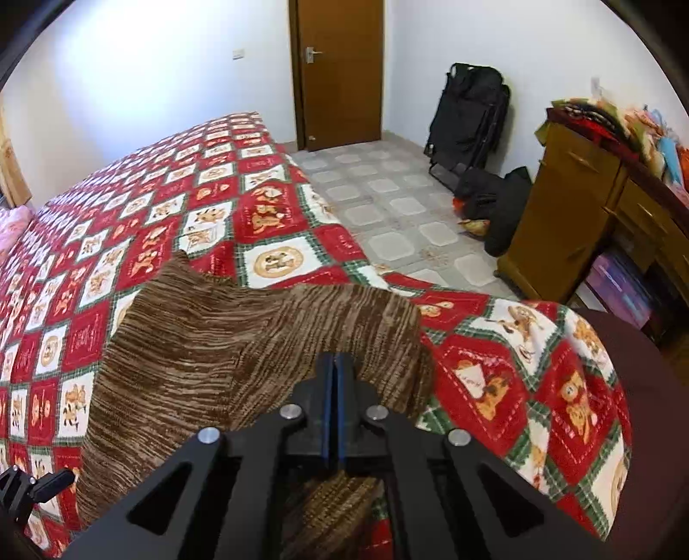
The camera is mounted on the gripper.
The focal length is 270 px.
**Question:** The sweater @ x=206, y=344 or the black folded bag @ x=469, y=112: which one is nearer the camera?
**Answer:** sweater

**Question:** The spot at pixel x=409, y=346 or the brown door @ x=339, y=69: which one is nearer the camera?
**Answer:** spot at pixel x=409, y=346

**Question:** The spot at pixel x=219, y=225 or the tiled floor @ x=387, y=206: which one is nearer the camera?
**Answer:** spot at pixel x=219, y=225

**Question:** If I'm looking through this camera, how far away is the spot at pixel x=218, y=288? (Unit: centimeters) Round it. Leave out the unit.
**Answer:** 18

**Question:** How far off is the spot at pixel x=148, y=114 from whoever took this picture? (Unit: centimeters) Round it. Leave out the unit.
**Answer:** 133

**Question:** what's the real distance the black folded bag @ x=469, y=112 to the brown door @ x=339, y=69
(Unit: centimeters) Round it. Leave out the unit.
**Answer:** 125

